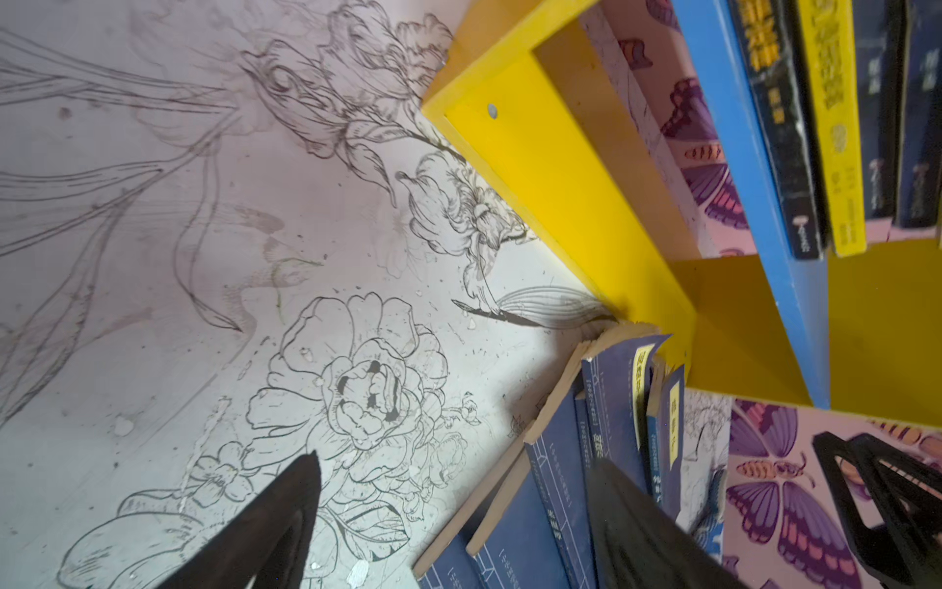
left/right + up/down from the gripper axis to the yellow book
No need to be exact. Right 16 cm; up 9 cm
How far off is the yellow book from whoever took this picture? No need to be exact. 14 cm
